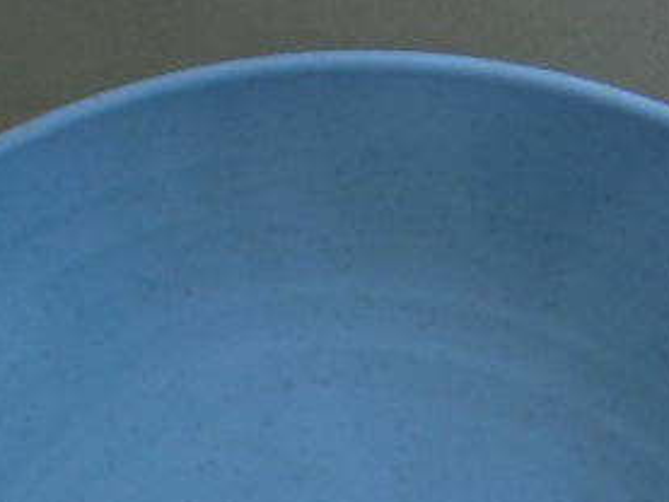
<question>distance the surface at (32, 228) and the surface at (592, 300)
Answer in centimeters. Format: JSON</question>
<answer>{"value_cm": 8.6}</answer>
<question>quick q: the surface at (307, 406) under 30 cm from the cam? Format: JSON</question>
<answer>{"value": true}</answer>
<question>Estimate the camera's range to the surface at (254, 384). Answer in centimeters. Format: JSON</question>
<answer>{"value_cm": 17.6}</answer>
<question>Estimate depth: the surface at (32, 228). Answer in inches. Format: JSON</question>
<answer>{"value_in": 6.6}</answer>
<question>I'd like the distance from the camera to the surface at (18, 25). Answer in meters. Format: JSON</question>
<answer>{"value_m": 0.195}</answer>
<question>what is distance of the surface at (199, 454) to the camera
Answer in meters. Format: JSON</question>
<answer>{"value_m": 0.175}</answer>
